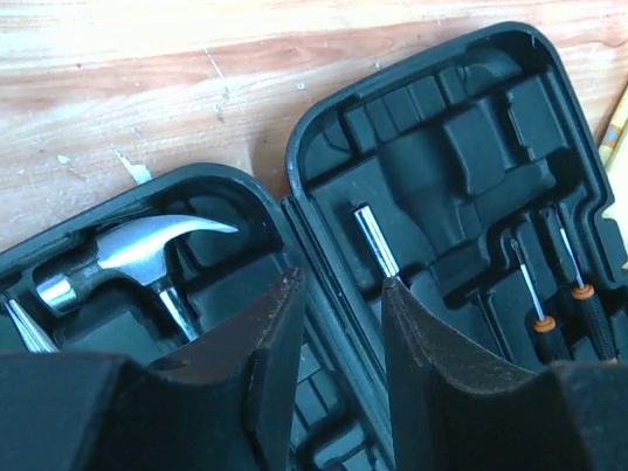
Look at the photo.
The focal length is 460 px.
What's the camera's distance to the point at [269, 250] in cm? Answer in JSON. -> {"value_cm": 18.4}
Compute the depth of the point at [269, 113] in camera coordinates. I need it in cm. Answer in JSON. -> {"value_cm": 20.6}
What is the depth value of the point at [540, 152] in cm? Answer in JSON. -> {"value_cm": 21.4}
